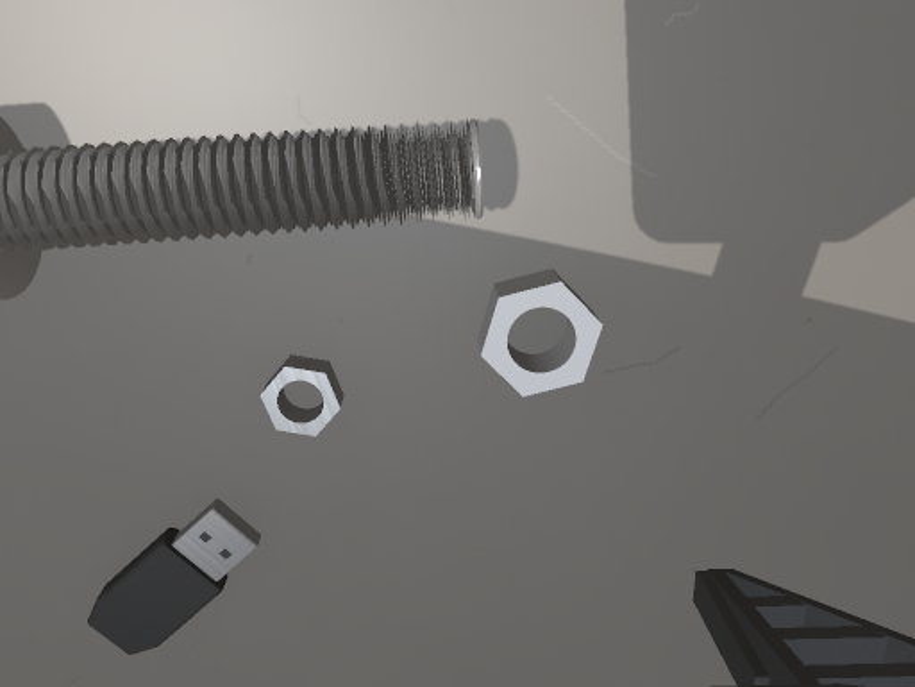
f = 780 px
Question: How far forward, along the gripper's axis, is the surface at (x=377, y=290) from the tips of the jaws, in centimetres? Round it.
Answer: Close to 5 centimetres.

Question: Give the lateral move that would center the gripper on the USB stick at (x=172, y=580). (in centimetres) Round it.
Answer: Estimate: 3 centimetres left.

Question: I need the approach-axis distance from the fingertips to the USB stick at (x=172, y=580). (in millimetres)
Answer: Still 41 millimetres.

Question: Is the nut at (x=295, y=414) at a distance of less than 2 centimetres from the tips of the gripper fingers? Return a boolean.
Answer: False

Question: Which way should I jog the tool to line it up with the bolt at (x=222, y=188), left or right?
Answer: For the bolt at (x=222, y=188), it's left.

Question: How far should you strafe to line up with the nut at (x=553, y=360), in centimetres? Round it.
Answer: Something like 4 centimetres right.

